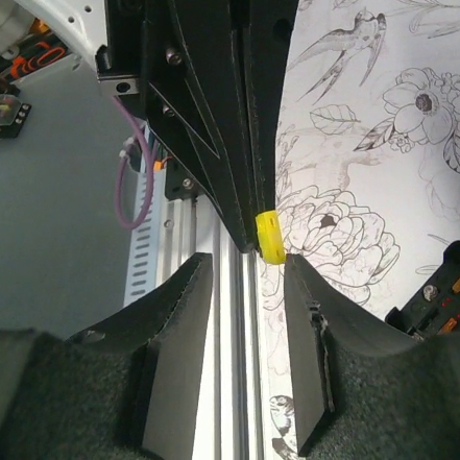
Input: Tell me the sideways offset of the yellow fuse at <268, 231> relative to the end effector. Roughly is fine.
Output: Right by 11 mm.
Input: How far forward along the gripper's axis does the yellow fuse at <268, 231> sit relative to the gripper's fingertips? Roughly is fine.
Output: 9 mm.
